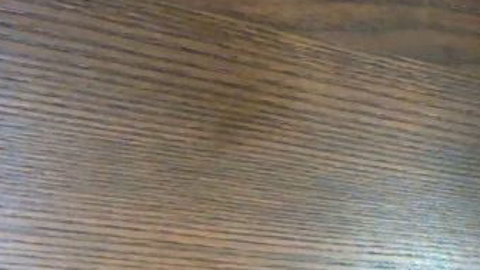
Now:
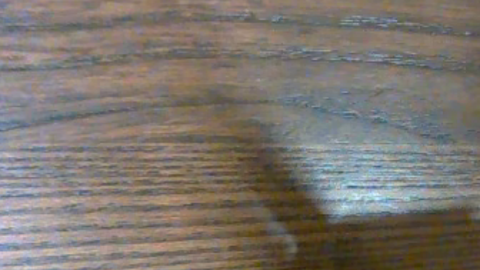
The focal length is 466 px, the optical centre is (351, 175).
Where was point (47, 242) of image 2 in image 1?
[452, 129]
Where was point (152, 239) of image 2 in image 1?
out of view
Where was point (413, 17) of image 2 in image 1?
out of view
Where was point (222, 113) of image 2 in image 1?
out of view
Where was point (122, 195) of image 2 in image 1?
out of view
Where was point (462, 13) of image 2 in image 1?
out of view
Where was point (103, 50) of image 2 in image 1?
out of view
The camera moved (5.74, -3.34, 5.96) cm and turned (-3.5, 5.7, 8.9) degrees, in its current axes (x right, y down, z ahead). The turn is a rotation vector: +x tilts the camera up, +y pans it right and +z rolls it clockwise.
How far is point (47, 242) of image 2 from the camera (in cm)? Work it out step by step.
In image 1: (452, 129)
Lens distortion: small
Without the rotation = (452, 129) rotated by (3.5, -5.7, -8.9) degrees = (395, 90)
Shift in x = 395 - 47 = 348 px
Pixels from centre = 395 - 351 = 44 px
Depth = (focal length * move right - pixels from centre * move ahead) / shift = (466 * 5.74 - 44 * 5.96) / 348 = (2674.84 - 262.24) / 348 = 2412.6 / 348 = 6.9 cm
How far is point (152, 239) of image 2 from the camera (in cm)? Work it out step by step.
In image 1: out of view, so can't triangulate
Depth by eye: about 7.4 cm
